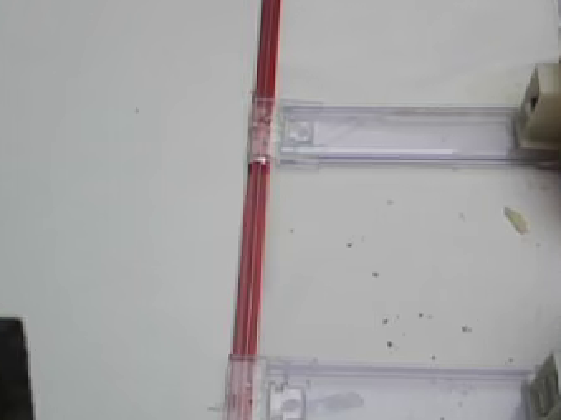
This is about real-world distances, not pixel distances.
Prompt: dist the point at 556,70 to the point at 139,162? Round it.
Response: Around 8 inches, point to point.

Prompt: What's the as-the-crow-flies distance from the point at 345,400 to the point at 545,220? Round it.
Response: They're about 5 inches apart.

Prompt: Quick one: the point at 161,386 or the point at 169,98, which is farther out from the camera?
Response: I think the point at 169,98.

